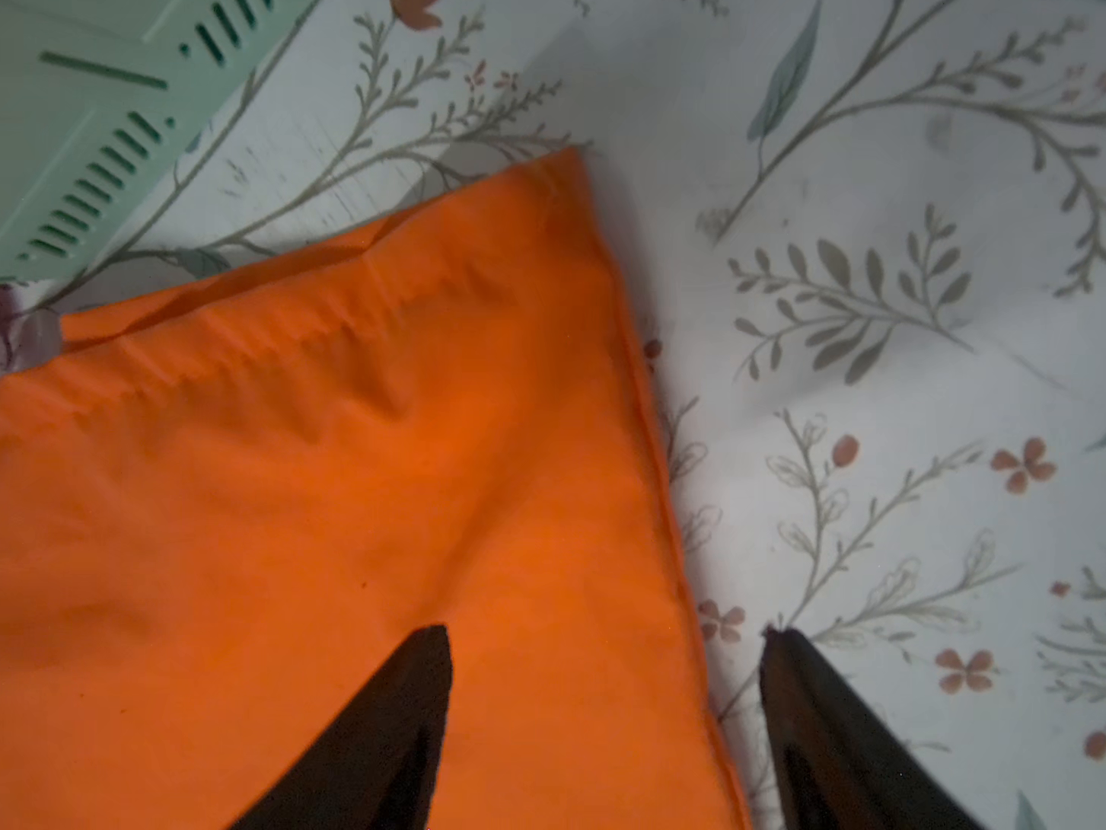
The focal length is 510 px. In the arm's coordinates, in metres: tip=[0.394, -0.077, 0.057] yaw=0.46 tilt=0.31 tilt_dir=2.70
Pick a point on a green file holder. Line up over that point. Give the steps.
Green file holder: at (20, 113)
Spot straight below the gripper: (649, 528)
Gap right in the picture ≈ -0.123 m
Gap up in the picture ≈ 0.093 m
Picture right, in the arm's axes = (cos(yaw), sin(yaw)) = (cos(0.46), sin(0.46)) = (0.896, 0.444)
Picture up, in the arm's axes = (-sin(yaw), cos(yaw)) = (-0.444, 0.896)
Move = gap right × picture right + gap up × picture up = -0.123 × (0.896, 0.444) + 0.093 × (-0.444, 0.896) = (-0.151, 0.029) m
New position = tip + move = (0.394, -0.077) + (-0.151, 0.029) = (0.243, -0.048) m
Distance to move = √((-0.151)² + 0.029²) = 0.154 m
Lined up before the move (within 0.02 m)? 0.154 ≥ 0.02, so no
